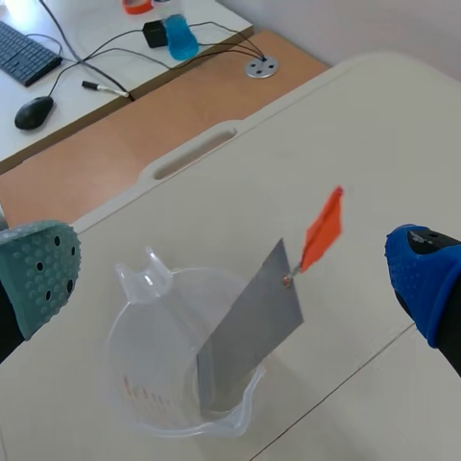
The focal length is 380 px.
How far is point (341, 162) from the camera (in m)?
0.370
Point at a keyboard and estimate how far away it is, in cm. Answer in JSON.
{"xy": [13, 52], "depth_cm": 96.5}
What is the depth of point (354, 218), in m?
0.335
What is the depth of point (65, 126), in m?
0.797
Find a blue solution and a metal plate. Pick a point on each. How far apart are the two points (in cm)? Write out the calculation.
Blue solution: at (181, 40), depth: about 85.6 cm
Metal plate: at (256, 69), depth: about 82.3 cm
Difference in the image plane: about 19.1 cm
Depth difference = 85.6 - 82.3 = 3.3 cm
Total distance = sqrt(difference in the image plane^2 + depth difference^2) = sqrt(19.1^2 + 3.3^2) = 19.4 cm
